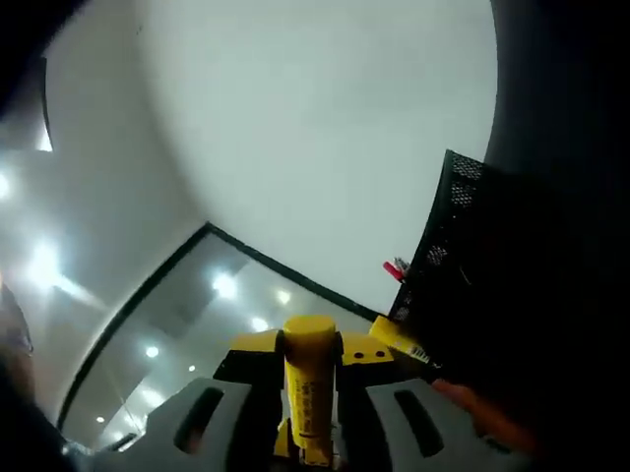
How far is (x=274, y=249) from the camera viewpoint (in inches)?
44.88

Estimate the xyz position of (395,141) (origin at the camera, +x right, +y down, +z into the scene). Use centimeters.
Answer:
(18.3, -20.9, 40.4)

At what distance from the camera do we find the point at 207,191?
117.9cm

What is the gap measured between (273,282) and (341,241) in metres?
0.61

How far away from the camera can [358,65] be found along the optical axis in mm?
319

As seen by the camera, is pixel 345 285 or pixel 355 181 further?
pixel 345 285

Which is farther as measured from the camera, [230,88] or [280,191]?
[280,191]

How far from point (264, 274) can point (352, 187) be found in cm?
87.1

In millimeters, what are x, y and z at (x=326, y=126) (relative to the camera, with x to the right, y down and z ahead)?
(34, -275, 476)

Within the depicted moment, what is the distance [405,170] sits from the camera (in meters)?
0.44

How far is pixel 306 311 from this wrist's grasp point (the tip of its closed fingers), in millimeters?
984

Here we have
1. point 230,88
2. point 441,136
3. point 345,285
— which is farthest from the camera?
point 345,285

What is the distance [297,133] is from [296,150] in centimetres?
6.1

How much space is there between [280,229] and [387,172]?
604 mm

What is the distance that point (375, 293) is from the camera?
2.786ft

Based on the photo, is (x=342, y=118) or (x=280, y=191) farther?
(x=280, y=191)

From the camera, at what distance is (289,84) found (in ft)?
1.42

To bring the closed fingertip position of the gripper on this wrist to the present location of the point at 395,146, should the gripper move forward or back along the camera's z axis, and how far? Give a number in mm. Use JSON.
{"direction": "forward", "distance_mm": 284}

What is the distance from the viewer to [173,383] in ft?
2.41

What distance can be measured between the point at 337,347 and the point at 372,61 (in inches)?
18.40

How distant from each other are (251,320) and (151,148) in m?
1.30

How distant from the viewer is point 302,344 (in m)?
0.10

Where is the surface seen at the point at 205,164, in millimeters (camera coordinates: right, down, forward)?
(-583, -382, 979)

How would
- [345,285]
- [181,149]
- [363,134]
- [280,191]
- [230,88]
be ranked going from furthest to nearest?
[181,149]
[345,285]
[280,191]
[230,88]
[363,134]

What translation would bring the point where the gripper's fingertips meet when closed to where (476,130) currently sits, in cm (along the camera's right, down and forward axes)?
(31.0, -26.0, 14.5)

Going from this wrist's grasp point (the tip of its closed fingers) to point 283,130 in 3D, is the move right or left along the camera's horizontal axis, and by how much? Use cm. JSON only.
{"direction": "left", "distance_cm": 9.6}

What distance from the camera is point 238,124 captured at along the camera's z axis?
0.64m
